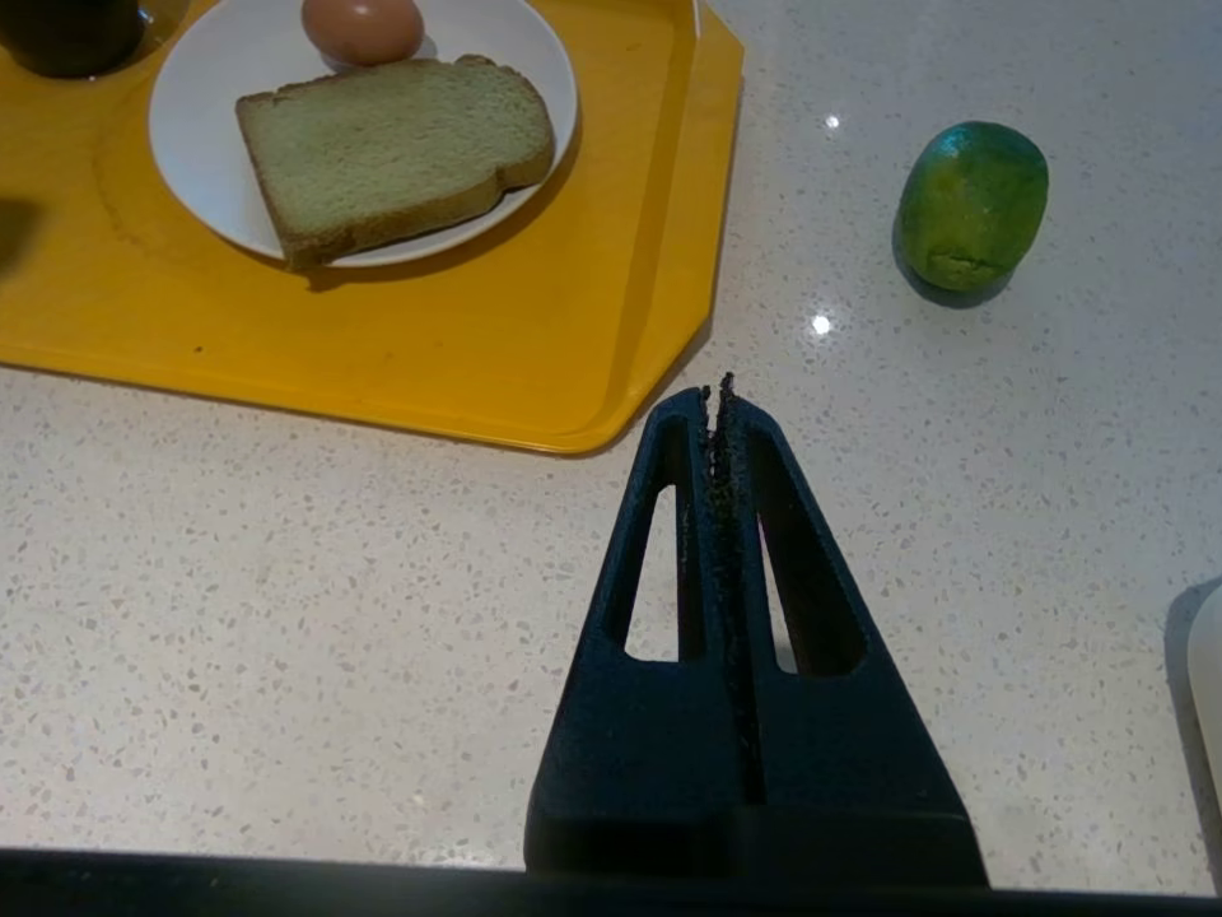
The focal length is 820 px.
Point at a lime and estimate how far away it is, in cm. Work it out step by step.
Position in the image: (979, 180)
Opposite edges: (944, 288), (999, 125)
Apparent span = √((999 - 944)² + (288 - 125)²) = 172 px
Physical span ≈ 6.8 cm
Depth = focal length · physical span / apparent span = 820 · 6.8 / 172 = 32.4 cm
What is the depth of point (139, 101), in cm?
39.4
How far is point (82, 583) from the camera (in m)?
0.299
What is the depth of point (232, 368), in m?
0.335
